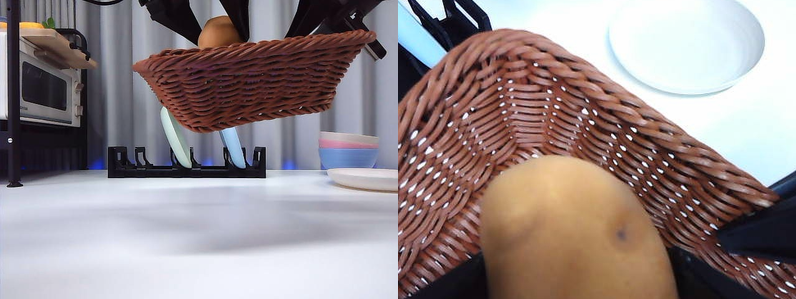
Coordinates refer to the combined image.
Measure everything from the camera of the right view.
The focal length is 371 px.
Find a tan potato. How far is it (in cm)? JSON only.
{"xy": [580, 267], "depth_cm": 9.5}
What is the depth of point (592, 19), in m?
0.56
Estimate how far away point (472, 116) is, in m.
0.24
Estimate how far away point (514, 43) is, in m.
0.22
